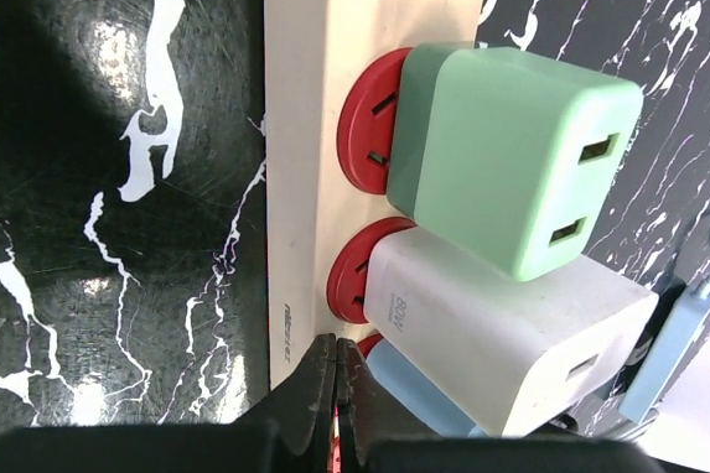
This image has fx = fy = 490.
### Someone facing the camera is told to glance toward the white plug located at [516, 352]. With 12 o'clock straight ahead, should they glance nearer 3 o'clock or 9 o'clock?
9 o'clock

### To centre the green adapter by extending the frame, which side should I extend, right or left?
right

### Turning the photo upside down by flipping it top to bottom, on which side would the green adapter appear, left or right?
right

